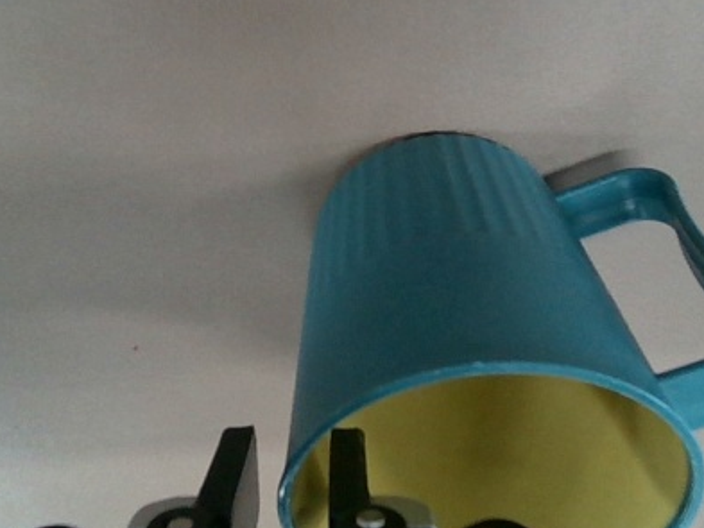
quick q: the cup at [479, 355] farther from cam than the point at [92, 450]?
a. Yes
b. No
b
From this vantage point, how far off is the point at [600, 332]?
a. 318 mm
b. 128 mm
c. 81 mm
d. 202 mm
b
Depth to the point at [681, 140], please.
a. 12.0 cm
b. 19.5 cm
b
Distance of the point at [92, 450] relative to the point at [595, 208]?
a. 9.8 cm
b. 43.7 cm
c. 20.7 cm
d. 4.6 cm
c
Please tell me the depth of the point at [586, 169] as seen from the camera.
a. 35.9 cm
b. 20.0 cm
b
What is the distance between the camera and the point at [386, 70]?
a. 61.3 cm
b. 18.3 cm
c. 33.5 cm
b
